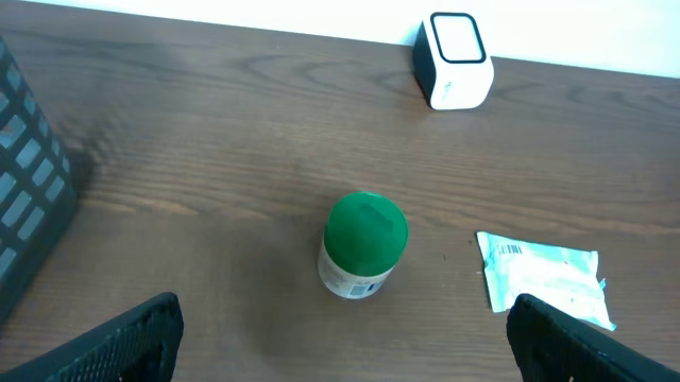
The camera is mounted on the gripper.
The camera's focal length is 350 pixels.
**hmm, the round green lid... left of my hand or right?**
Pretty sure it's right.

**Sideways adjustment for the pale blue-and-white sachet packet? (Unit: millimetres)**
203 mm to the right.

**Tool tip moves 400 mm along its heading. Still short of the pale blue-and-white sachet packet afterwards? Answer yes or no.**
No

